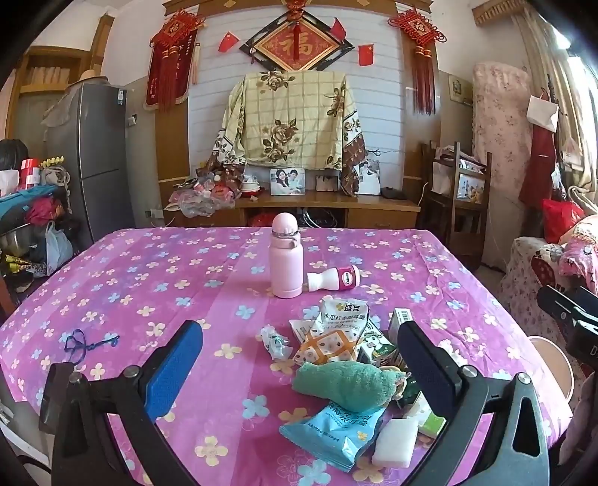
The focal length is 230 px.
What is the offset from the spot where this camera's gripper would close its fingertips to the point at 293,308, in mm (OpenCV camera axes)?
(-9, 64, 298)

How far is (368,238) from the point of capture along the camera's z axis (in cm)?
75.8

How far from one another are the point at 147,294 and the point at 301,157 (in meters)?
1.392

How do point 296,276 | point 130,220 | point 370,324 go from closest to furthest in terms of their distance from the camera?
point 370,324 → point 296,276 → point 130,220

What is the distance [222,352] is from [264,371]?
0.255 feet

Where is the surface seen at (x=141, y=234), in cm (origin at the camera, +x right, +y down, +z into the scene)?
(-65.7, -9.5, 79.5)

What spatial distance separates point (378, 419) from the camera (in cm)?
19.4

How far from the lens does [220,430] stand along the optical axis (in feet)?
0.677

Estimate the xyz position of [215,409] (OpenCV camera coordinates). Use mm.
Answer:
(-107, 196, 234)

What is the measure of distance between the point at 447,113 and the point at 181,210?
2236 mm

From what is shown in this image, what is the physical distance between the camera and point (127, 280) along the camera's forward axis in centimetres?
49.7

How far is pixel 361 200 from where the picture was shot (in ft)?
4.961

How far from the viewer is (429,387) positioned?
0.067 meters

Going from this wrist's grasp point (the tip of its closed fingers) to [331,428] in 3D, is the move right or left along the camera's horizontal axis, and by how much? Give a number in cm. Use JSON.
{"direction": "right", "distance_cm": 3.1}

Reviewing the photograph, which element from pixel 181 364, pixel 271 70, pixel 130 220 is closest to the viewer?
pixel 181 364

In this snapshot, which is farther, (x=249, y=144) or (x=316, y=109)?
(x=249, y=144)

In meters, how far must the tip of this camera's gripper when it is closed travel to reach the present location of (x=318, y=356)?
0.181

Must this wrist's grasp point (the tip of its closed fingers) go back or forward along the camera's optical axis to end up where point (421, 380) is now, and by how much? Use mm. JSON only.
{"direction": "back", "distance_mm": 56}

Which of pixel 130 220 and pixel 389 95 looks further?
pixel 130 220

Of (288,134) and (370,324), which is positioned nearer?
(370,324)

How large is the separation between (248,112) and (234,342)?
5.095 feet

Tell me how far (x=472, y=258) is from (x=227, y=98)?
85.75 inches

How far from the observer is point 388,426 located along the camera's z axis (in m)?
0.187

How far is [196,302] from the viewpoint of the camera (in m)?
0.439

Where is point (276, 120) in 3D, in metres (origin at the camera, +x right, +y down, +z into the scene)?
(-0.157, -0.947, 1.389)

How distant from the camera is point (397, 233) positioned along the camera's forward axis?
31.69 inches

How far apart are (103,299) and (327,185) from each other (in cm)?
159.3
